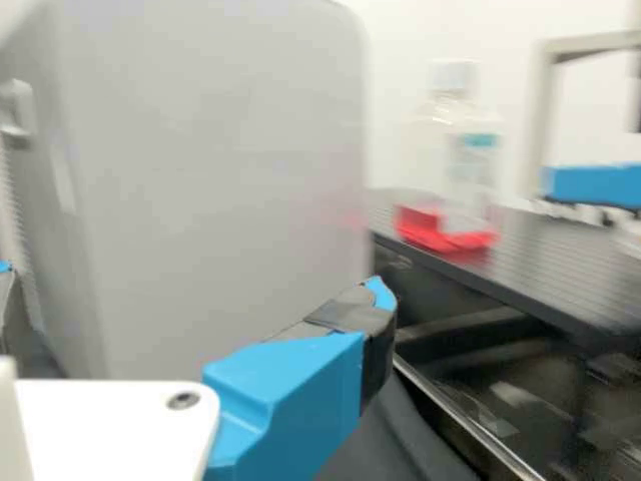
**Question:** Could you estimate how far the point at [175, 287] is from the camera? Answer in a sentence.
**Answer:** From where the picture was taken, the point at [175, 287] is about 13.1 inches away.

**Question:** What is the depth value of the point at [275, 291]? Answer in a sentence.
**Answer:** The camera is separated from the point at [275, 291] by 15.1 inches.

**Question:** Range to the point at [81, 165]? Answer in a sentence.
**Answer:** The point at [81, 165] lies at roughly 11.3 inches from the camera.

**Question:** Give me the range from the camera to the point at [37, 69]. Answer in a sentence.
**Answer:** Judging by eye, the point at [37, 69] is 12.2 inches from the camera.

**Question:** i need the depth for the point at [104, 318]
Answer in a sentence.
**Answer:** From the viewpoint of this photo, the point at [104, 318] is 12.2 inches away.

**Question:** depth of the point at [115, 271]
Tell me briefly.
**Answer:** The point at [115, 271] is at a depth of 12.1 inches.

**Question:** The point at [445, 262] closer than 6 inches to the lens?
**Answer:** No.

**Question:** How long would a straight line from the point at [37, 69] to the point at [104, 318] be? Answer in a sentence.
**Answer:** The vector from the point at [37, 69] to the point at [104, 318] has a length of 6.9 inches.

